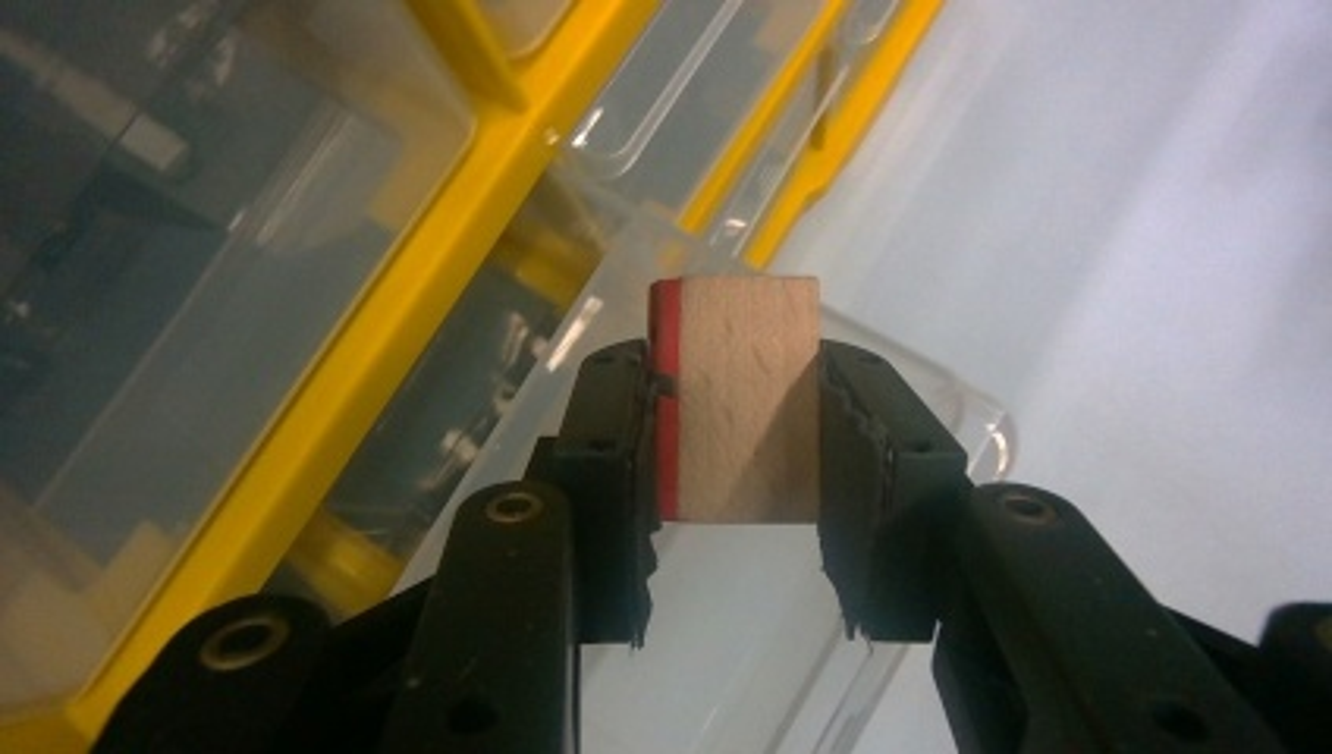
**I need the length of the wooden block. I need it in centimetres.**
The real-world length of the wooden block comes to approximately 3.0 cm.

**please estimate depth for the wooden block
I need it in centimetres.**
The distance between the lens and the wooden block is 8.5 cm.

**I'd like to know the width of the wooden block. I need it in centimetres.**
To grasp the wooden block, the gripper must open about 1.9 cm.

